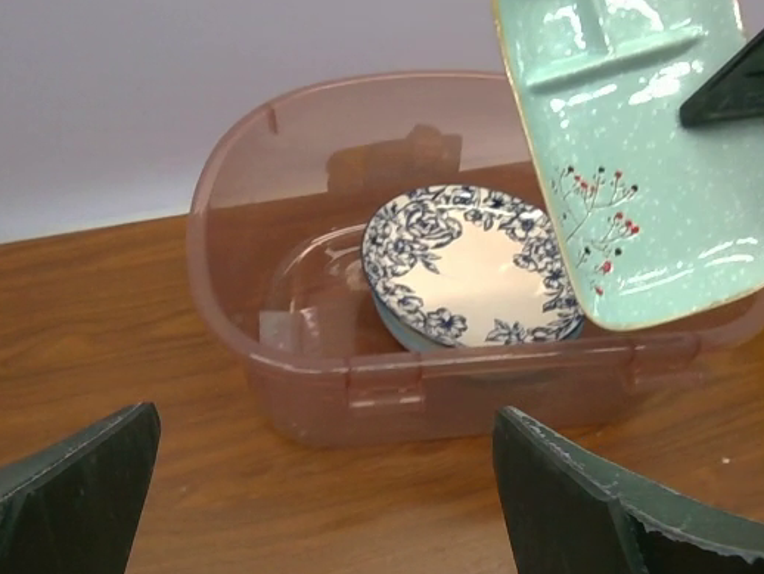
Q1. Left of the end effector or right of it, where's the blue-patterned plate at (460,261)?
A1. right

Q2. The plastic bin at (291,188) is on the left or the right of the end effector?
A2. left

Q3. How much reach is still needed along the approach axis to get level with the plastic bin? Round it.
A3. 39 centimetres

